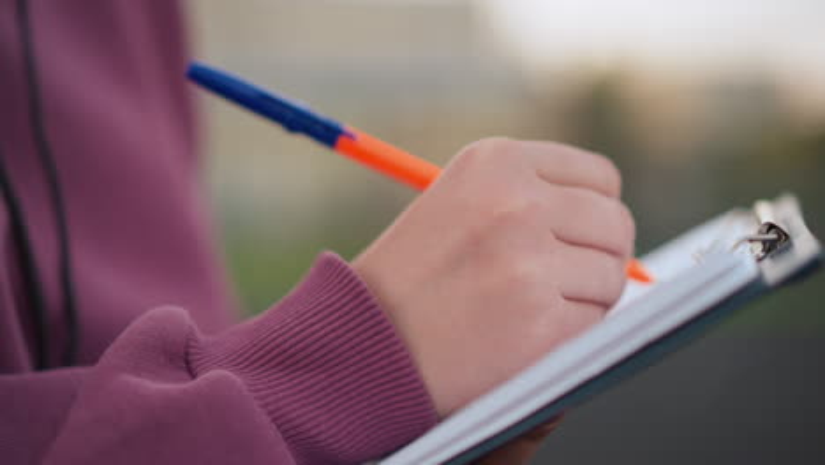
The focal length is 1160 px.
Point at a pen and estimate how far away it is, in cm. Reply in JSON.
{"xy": [335, 134], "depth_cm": 33.4}
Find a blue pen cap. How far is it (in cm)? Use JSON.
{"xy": [268, 104], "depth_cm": 34.0}
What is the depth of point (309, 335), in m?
0.274
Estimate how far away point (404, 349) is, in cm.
26.7
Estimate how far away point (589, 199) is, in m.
0.281
